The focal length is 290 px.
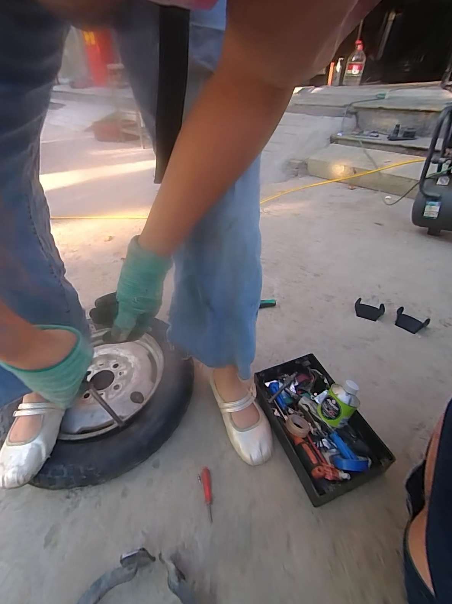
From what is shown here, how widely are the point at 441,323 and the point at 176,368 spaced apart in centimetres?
81.4

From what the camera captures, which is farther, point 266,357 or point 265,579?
point 266,357

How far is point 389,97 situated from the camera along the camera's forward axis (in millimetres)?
2121

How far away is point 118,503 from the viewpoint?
1.843 ft

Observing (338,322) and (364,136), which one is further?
(364,136)

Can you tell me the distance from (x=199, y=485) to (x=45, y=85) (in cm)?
71.0

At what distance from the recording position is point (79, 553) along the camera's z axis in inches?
19.85

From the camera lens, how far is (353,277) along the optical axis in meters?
1.13

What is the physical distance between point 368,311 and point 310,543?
0.68m

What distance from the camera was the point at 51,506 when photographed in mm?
563

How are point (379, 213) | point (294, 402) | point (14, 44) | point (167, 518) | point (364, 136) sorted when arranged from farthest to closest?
1. point (364, 136)
2. point (379, 213)
3. point (294, 402)
4. point (167, 518)
5. point (14, 44)

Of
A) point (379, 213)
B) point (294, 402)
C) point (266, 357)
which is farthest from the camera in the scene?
point (379, 213)

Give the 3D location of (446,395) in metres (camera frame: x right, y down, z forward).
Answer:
(0.536, 0.226, 0.696)

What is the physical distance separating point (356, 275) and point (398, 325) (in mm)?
300

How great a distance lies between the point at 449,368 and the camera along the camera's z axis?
75.5 centimetres

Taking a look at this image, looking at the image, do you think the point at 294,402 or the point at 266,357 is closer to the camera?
the point at 294,402

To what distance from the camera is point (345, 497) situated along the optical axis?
546 mm

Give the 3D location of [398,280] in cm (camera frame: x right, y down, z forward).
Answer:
(65.6, -8.0, 108.8)

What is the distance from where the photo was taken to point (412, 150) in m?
1.70

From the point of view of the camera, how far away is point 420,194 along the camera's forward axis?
1.18 meters

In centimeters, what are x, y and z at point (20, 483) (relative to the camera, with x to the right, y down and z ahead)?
(-36.5, 32.1, 50.8)

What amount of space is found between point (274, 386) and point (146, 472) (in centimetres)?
34.1

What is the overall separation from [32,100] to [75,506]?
684 millimetres
